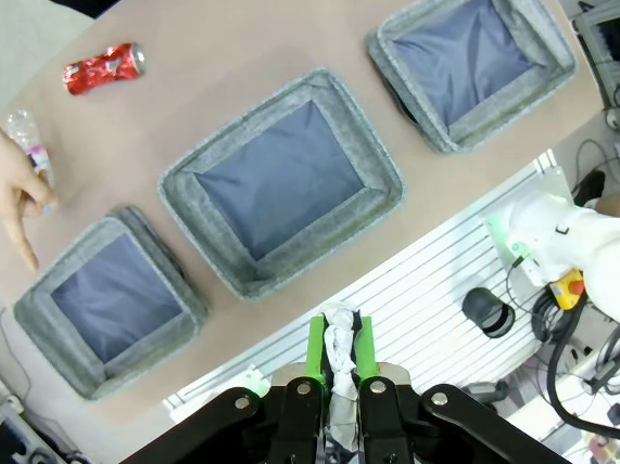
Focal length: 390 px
- Quick one: depth of the table located at (239, 63)?
- Its depth is about 54.3 centimeters.
- How much is the distance from the white tissue wad located at (341, 324) to the table located at (239, 63)?
- Straight line: 50.8 centimeters.
- Please compare the point at (523, 364) and the white tissue wad located at (341, 324) and say which is nearer to the camera.
- It looks like the white tissue wad located at (341, 324) is nearer.
